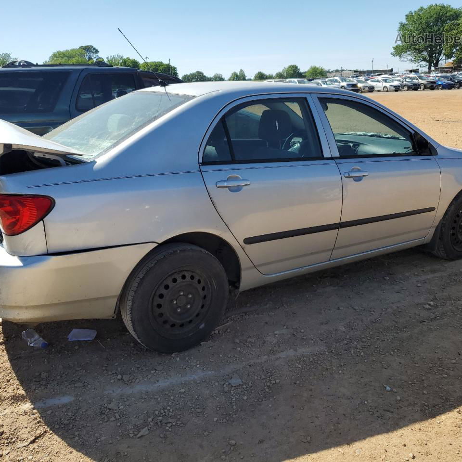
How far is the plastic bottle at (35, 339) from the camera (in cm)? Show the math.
Edges: (24, 330), (42, 347)
Actual span ≈ 16.9 cm
Span in pixels = √((42 − 24)² + (347 − 330)²) = 25 px
Focal length ≈ 480 px
Distance from the camera = focal length × actual span / span in pixels = 480 × 16.9 / 25 = 324.5 cm
